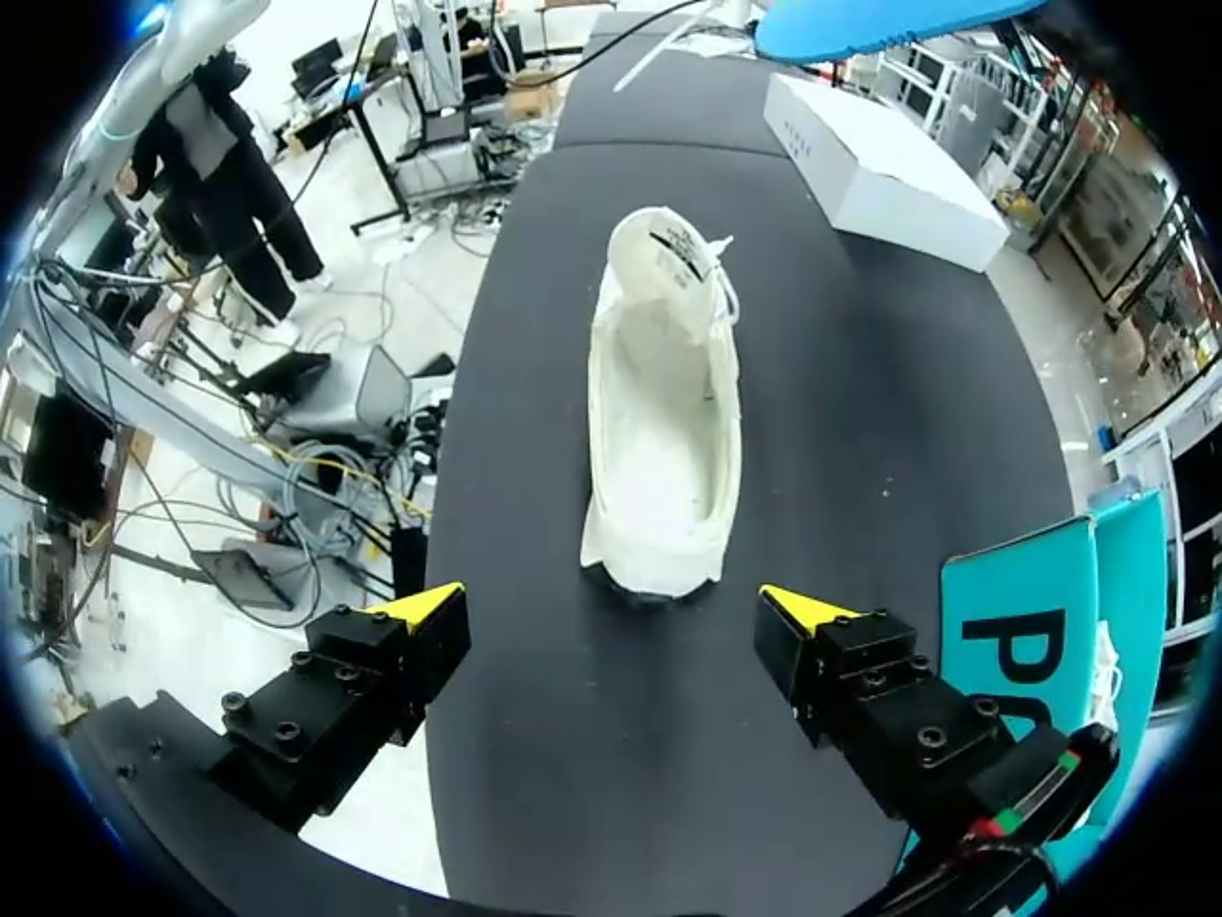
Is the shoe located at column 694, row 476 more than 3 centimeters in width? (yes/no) Yes.
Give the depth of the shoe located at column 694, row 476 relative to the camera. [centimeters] 25.4 centimeters.
